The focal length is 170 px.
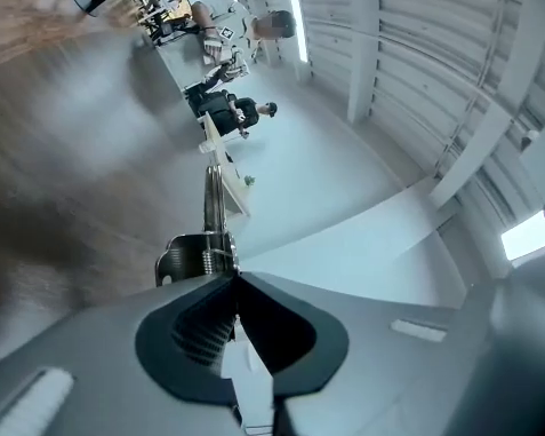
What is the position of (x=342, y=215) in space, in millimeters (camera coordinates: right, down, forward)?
(804, -14, 2006)

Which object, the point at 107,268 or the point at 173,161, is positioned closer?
the point at 107,268

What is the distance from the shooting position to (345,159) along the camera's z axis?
7.386ft

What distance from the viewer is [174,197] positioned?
408 mm

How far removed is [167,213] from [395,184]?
2.462m

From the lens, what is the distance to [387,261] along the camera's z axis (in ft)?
5.286

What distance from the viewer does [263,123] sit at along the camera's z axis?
2822 mm

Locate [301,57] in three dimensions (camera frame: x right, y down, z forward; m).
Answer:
(0.566, -2.380, 1.999)

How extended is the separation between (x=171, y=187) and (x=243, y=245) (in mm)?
1684

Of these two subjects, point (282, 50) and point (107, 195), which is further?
point (282, 50)

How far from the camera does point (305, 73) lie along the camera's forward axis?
297.1cm

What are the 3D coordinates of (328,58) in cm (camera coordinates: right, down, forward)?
(113.3, -267.1, 227.1)

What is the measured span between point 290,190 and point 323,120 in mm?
1425

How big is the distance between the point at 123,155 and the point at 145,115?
20.9 centimetres

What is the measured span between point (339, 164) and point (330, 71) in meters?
1.875

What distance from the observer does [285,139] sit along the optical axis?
2582 millimetres

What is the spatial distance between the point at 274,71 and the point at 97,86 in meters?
4.887

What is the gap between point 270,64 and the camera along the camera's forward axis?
12.275 feet

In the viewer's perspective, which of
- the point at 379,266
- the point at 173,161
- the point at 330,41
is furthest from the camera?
the point at 330,41

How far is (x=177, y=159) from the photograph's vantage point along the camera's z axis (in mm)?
496

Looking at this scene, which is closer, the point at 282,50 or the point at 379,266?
the point at 379,266

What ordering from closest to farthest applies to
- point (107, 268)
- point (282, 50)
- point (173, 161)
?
point (107, 268) → point (173, 161) → point (282, 50)

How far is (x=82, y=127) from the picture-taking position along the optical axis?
0.142 metres
